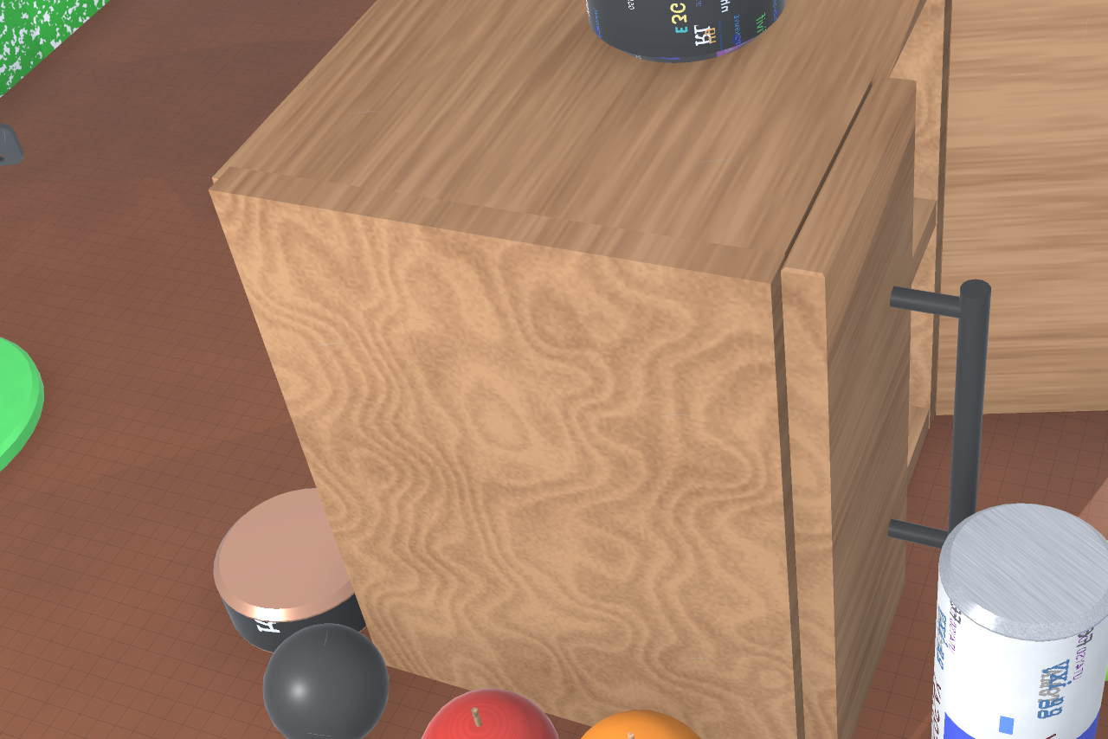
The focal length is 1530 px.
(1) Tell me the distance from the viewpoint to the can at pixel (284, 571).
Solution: 74.1 centimetres
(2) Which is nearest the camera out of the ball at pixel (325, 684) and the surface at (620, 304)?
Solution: The surface at (620, 304)
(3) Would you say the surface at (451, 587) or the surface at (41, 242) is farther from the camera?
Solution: The surface at (41, 242)
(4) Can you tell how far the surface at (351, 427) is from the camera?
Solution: 61.0 centimetres
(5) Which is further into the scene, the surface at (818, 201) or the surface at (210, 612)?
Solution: The surface at (210, 612)
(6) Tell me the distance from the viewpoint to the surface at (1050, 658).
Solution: 56.1 centimetres
